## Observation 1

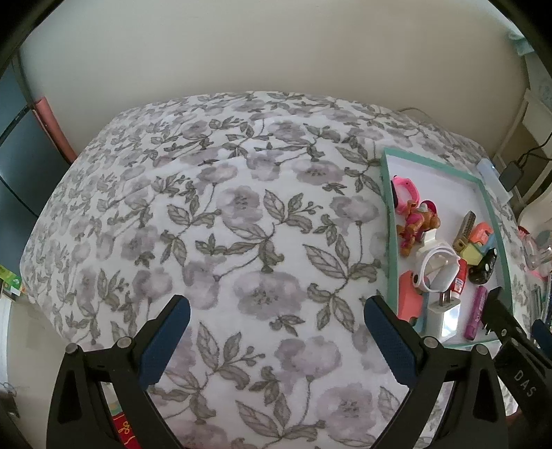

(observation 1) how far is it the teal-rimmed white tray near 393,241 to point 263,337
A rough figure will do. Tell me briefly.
181 mm or so.
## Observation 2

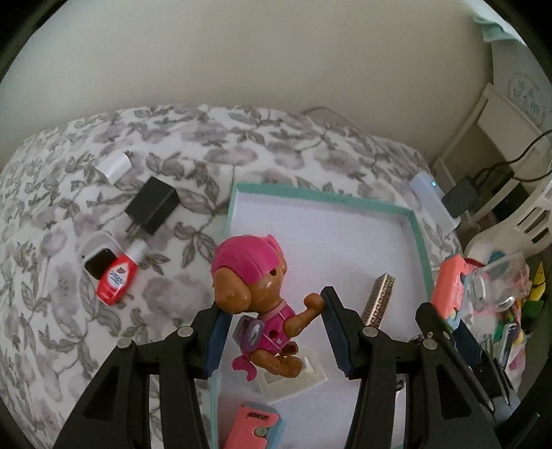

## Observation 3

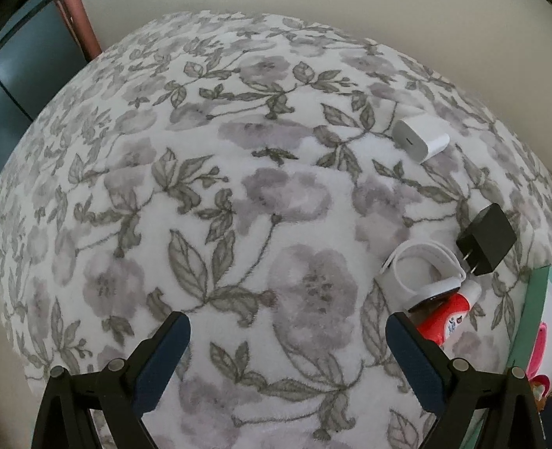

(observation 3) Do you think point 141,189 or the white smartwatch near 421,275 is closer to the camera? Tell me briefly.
The white smartwatch near 421,275.
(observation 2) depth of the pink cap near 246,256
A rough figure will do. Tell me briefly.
Maybe 95 mm.
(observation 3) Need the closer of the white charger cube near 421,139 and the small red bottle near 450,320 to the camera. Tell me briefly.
Going with the small red bottle.
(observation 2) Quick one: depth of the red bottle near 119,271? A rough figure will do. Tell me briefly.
It's about 157 mm away.
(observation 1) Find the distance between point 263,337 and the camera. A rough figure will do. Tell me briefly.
The camera is 199 mm from point 263,337.
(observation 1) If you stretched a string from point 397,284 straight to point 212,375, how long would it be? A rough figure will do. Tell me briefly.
roughly 219 mm
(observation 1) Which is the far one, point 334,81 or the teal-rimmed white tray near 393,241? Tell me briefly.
Point 334,81 is deeper.
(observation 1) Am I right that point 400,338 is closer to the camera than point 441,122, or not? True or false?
True.
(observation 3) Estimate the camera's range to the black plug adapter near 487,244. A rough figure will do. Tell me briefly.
132 mm.
